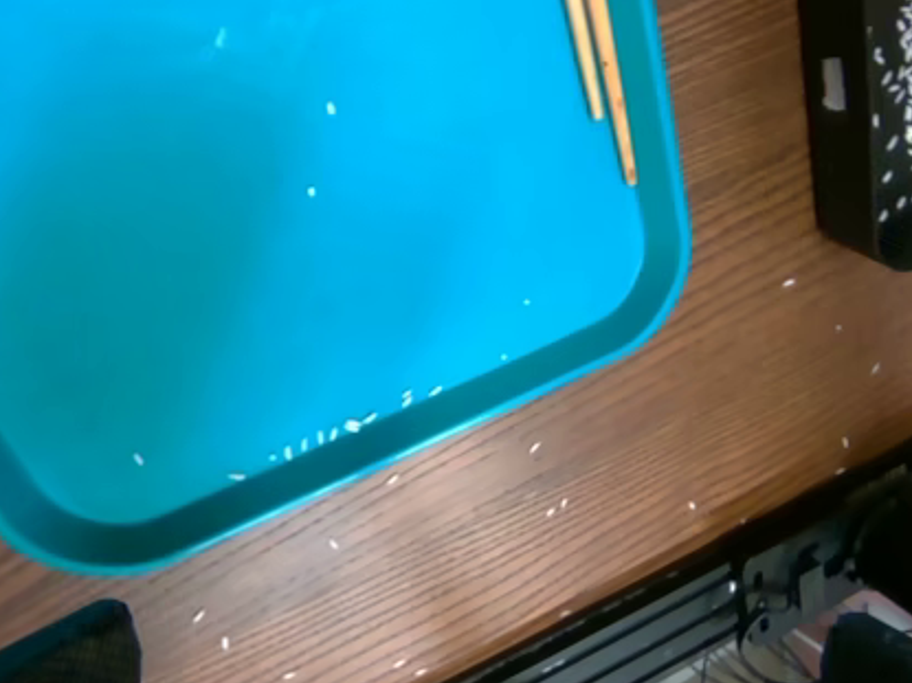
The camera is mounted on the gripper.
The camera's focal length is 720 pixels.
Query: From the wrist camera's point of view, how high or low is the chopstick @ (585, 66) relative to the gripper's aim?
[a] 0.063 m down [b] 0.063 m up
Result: [b]
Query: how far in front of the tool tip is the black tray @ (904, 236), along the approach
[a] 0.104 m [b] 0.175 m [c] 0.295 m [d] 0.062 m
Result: [c]
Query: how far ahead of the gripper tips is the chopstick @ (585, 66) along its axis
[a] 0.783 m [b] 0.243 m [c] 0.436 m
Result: [b]
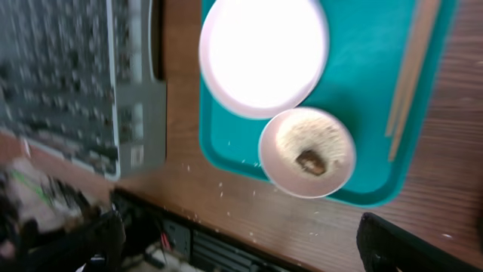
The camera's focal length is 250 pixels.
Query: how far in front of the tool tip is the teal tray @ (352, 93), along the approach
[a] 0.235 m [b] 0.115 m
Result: [a]
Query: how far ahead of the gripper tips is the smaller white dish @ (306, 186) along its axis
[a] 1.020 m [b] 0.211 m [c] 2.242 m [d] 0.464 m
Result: [b]
